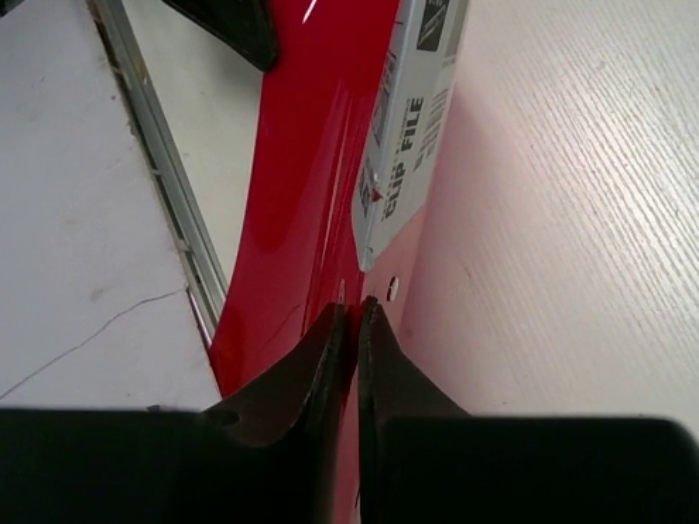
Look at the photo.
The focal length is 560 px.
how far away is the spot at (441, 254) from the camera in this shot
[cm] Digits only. 34
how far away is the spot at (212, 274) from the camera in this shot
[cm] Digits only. 40
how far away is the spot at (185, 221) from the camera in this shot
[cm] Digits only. 41
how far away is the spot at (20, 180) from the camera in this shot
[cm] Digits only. 47
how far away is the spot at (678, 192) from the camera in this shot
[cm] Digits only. 29
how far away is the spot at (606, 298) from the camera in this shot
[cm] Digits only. 30
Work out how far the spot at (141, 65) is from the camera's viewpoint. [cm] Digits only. 43
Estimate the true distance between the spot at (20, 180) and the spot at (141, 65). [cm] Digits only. 14
